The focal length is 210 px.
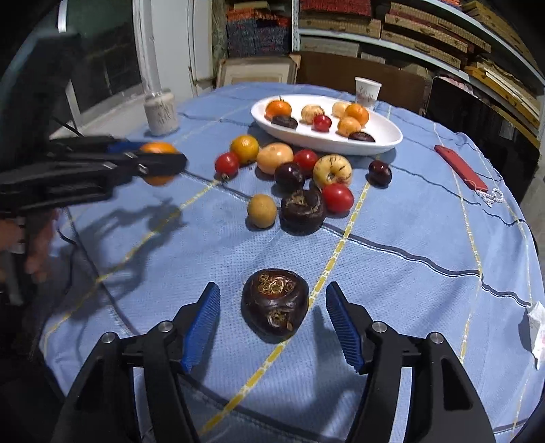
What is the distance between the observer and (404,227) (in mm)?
186

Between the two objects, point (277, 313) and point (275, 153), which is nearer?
point (277, 313)

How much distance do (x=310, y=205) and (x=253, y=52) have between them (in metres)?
1.68

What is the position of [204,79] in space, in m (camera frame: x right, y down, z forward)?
(-0.540, -1.181, 1.243)

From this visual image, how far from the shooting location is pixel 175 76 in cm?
103.9

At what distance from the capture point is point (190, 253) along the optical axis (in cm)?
16.6

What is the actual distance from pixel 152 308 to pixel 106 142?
0.14 meters

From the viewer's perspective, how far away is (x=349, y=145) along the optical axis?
0.724ft

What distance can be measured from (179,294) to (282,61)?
58.64 inches

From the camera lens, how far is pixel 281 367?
0.11 m

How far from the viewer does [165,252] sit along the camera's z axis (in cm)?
16.6

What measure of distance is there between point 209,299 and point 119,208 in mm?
201

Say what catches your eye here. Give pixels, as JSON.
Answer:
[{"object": "dark brown water chestnut", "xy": [275, 305]}]

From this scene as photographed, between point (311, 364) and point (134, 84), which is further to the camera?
point (134, 84)

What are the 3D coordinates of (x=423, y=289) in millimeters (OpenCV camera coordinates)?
(125, 48, 138)

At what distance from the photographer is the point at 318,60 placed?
987 mm

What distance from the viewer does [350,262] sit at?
0.16 metres

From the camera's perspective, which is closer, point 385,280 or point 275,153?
point 385,280
